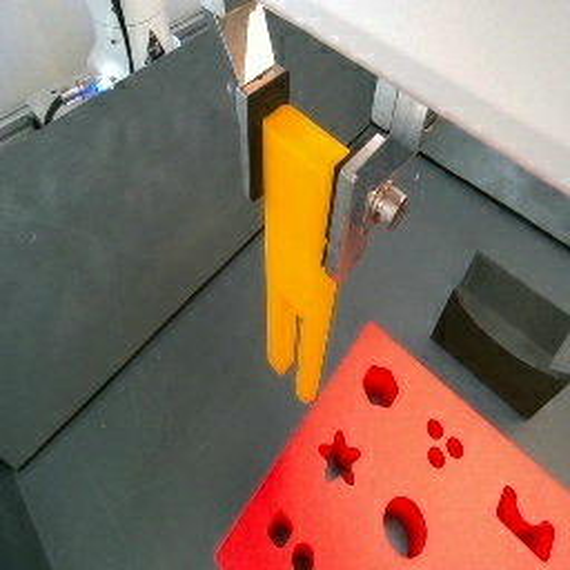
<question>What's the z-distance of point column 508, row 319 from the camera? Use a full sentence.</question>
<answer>The camera is separated from point column 508, row 319 by 42.5 centimeters.</answer>
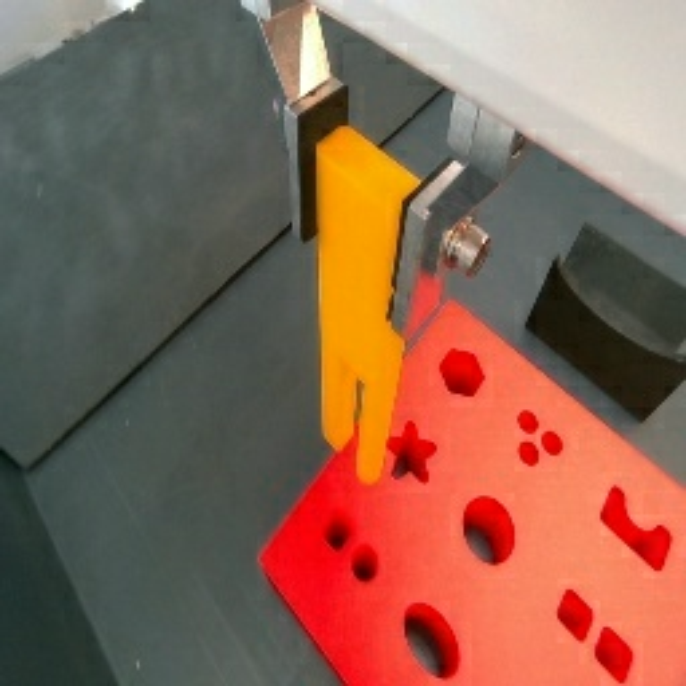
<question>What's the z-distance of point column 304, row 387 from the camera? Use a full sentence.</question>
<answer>The camera is separated from point column 304, row 387 by 38.9 centimeters.</answer>
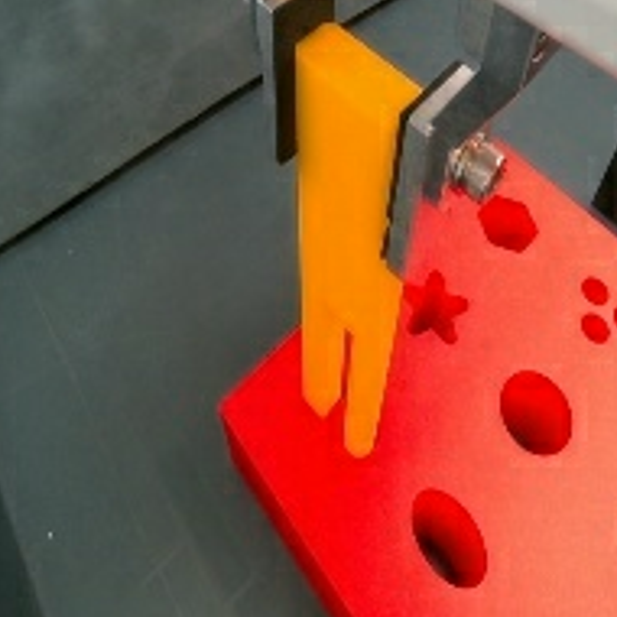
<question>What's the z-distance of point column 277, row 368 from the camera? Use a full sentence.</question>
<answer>The camera is separated from point column 277, row 368 by 26.3 centimeters.</answer>
